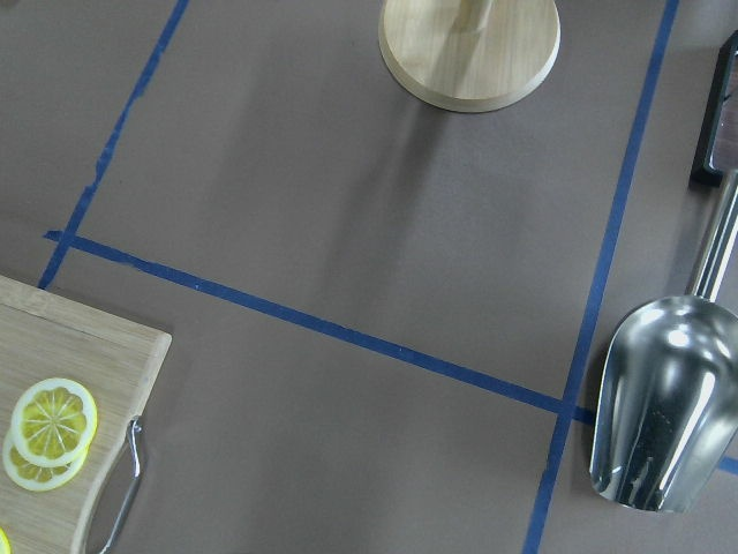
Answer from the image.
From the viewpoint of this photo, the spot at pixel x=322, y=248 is 409 mm away.
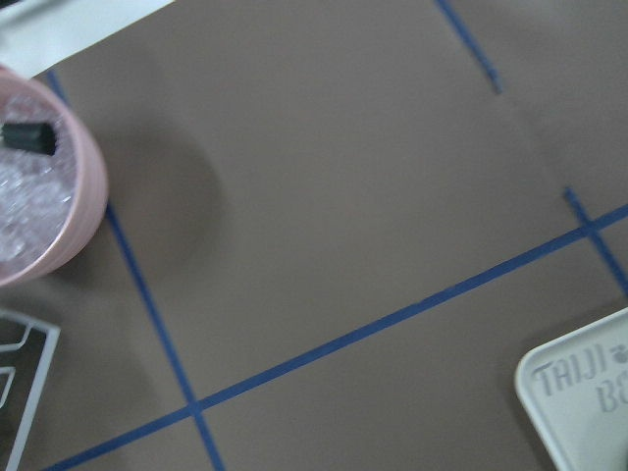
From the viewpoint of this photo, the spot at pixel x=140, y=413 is 435 mm away.
